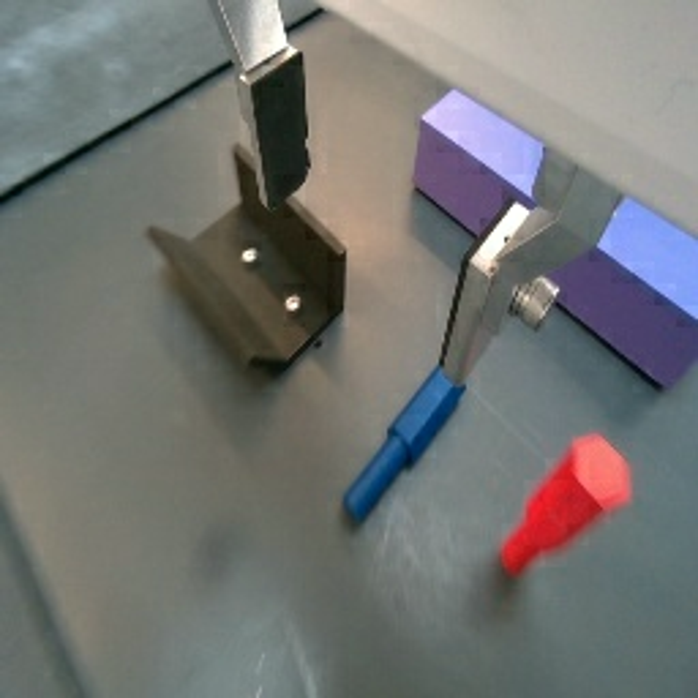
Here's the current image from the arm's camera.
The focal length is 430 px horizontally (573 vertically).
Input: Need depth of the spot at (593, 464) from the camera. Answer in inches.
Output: 6.5 inches.
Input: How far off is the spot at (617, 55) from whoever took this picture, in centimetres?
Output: 5.6 centimetres.
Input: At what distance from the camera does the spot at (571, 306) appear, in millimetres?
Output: 317 millimetres.
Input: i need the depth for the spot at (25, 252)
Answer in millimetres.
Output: 340 millimetres.
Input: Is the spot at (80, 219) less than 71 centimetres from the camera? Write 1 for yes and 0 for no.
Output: 1
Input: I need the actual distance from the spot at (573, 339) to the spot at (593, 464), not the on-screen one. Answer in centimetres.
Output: 17.1 centimetres.
